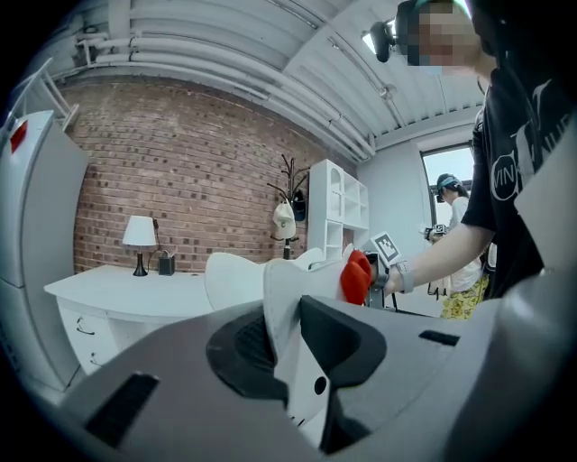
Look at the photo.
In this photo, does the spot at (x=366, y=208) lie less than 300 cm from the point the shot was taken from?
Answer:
Yes
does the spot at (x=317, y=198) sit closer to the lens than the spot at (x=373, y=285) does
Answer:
No
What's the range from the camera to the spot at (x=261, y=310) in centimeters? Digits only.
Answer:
8.5
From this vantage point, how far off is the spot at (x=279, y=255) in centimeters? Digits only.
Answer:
133.9
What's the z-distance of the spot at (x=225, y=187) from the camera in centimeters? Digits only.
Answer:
105.9
